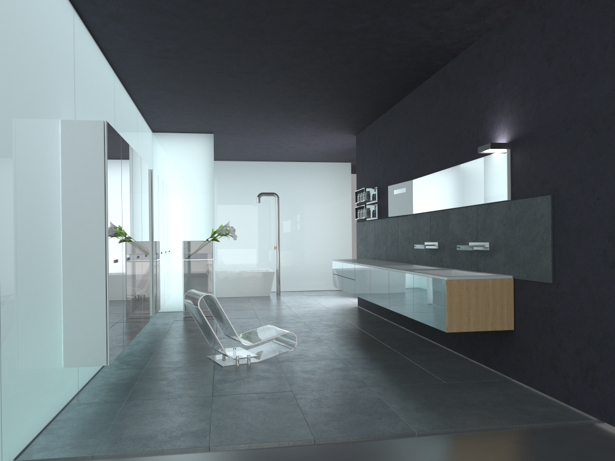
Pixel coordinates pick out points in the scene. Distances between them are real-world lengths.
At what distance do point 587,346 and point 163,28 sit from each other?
17.0 feet

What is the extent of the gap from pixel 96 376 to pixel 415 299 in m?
3.69

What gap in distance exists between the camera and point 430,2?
205 inches

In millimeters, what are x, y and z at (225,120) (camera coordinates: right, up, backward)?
(-1565, 2326, -10168)

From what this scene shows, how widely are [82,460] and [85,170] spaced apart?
2468mm

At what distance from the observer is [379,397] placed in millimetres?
4973

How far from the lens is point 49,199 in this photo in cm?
443

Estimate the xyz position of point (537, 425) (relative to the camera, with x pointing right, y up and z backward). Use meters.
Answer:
(1.82, -1.45, -4.21)

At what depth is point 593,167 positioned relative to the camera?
4305mm

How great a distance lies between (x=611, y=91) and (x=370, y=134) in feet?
22.2

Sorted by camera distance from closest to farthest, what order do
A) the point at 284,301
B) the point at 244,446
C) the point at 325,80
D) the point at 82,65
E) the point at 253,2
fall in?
the point at 244,446
the point at 253,2
the point at 82,65
the point at 325,80
the point at 284,301

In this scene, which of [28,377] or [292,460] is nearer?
[292,460]

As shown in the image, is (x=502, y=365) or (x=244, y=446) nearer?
(x=244, y=446)

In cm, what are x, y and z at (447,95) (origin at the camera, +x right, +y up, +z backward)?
(185, 195, -706)

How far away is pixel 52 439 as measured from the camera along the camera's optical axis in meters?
3.98

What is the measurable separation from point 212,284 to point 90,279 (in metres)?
5.79

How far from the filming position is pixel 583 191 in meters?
4.42

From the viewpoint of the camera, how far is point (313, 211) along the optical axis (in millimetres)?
15576

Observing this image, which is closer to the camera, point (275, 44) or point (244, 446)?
point (244, 446)

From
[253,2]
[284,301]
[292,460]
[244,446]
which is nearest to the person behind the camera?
[292,460]

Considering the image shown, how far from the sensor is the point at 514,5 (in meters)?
5.29

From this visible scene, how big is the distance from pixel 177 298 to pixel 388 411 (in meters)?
7.50

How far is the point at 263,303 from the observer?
1258cm
